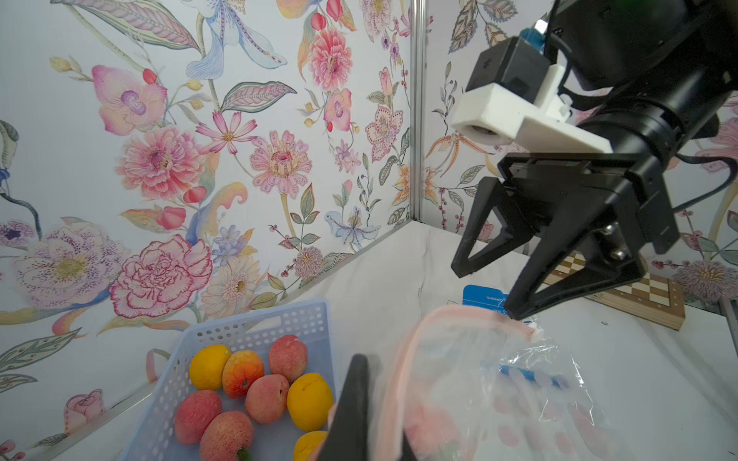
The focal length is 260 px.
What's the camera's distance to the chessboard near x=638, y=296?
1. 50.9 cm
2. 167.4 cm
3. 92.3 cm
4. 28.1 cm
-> 1. 50.9 cm
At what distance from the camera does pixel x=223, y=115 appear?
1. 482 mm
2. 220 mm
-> 1. 482 mm
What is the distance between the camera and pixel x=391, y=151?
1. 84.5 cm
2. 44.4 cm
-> 1. 84.5 cm
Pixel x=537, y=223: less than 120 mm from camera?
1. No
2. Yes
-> 1. No
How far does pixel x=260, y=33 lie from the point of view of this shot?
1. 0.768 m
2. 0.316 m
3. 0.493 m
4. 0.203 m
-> 3. 0.493 m
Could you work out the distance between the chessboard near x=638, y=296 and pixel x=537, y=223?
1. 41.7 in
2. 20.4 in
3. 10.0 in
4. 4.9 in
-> 2. 20.4 in
